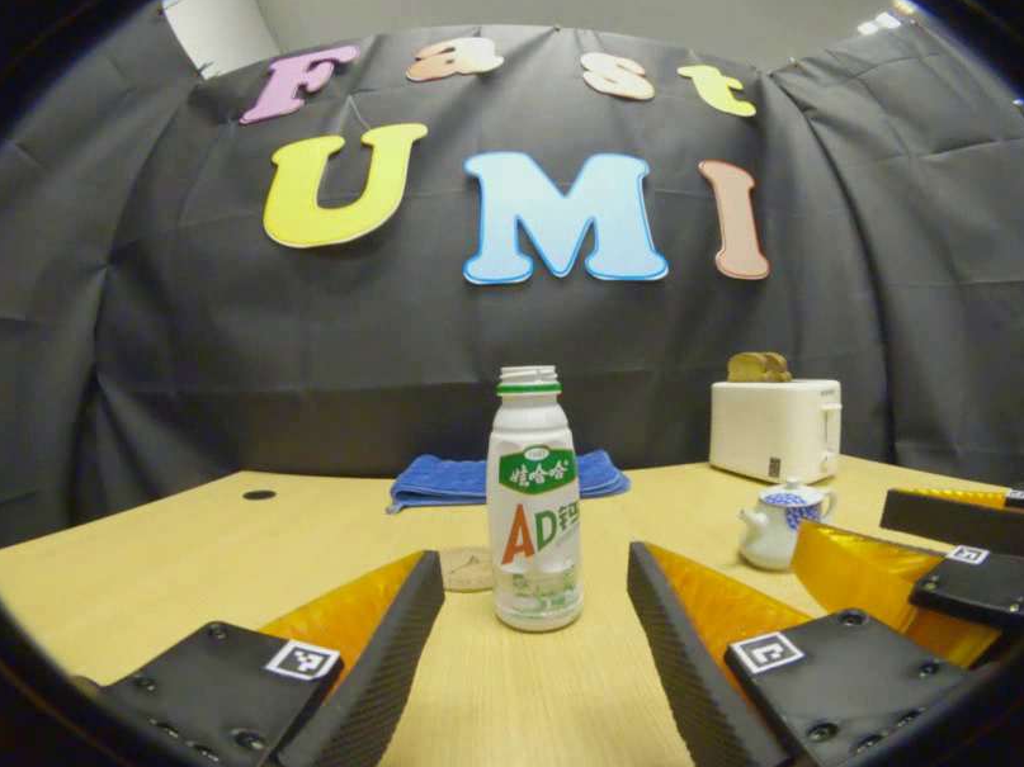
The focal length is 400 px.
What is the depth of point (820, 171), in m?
0.776
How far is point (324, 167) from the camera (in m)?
0.669
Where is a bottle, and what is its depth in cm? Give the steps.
Pixel: (531, 487)
Edge pixels: (486, 499), (579, 497)
Apparent size = sqrt((579 - 486)^2 + (499 - 497)^2) = 93 px
Real size: about 6.0 cm
Distance = focal length * real size / apparent size = 400 * 6.0 / 93 = 25.8 cm
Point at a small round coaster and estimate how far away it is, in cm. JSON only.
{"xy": [468, 576], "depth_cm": 34.6}
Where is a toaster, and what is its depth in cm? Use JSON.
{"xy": [773, 417], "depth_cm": 54.1}
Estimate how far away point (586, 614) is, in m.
0.269
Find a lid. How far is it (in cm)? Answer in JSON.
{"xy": [525, 379], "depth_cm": 25.8}
